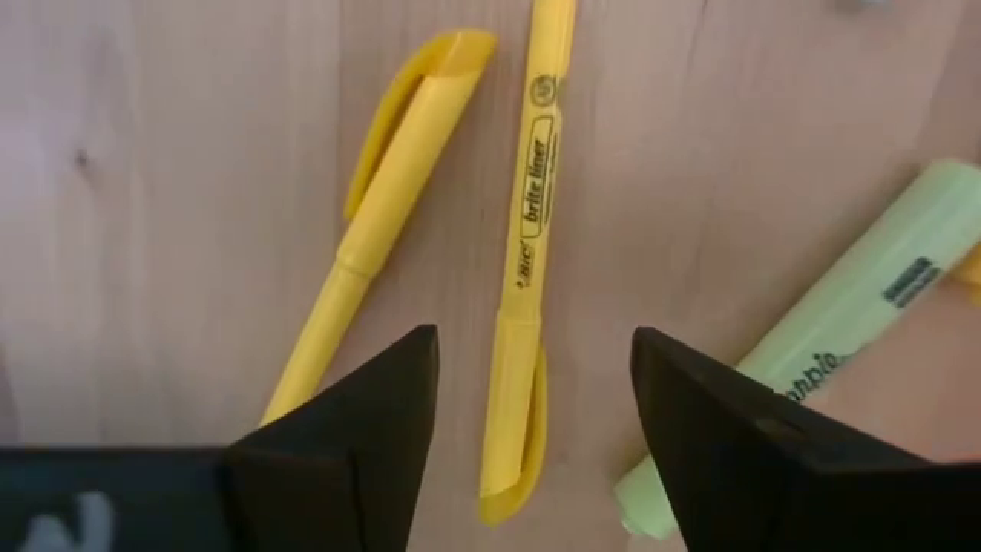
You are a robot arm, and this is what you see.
Q1. If this photo were printed on thin paper and viewed through the back against a light, would the pale green highlighter near column 925, row 235 appear to the right or left of the yellow highlighter near column 434, row 83?
A1. left

Q2. If this camera image were flipped horizontally twice, which side of the pale green highlighter near column 925, row 235 would the yellow highlighter near column 434, row 83 be on: left or right?
A2. left

